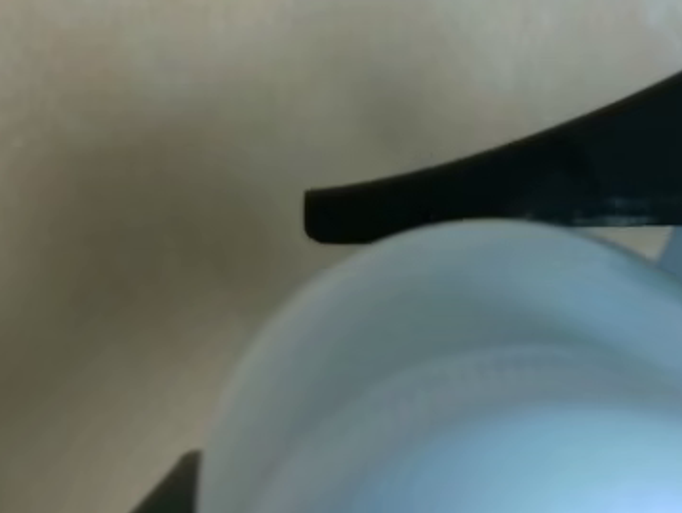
Query: How far from the camera would you say pixel (8, 142) is? Say it as you would aloud.
Result: Thirty-three centimetres
Query: Depth of pixel (14, 121) from the viewer? Say it as you would aloud.
Result: Thirty-four centimetres
Query: What is the distance between the camera and pixel (10, 222)? Say it as you would aloud.
Result: Thirty-three centimetres
Query: Tell me the distance between pixel (69, 75) and pixel (33, 119). Say it as you would aloud.
Result: Two centimetres
